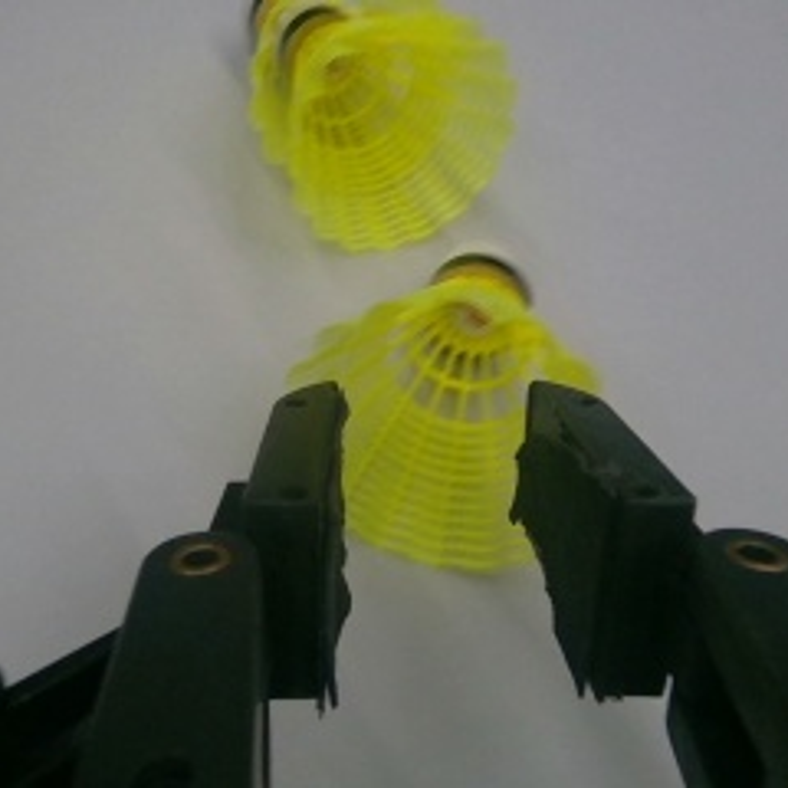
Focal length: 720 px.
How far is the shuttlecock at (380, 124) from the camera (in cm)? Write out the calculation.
Actual size ≈ 7.0 cm
Opposite edges: (257, 124), (510, 124)
Size in the image = 510 − 257 = 253 px
Depth = focal length × actual size / size in the image = 720 × 7.0 / 253 = 19.9 cm
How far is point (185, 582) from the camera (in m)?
0.065
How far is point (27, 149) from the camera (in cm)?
20.3
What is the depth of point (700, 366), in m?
0.208
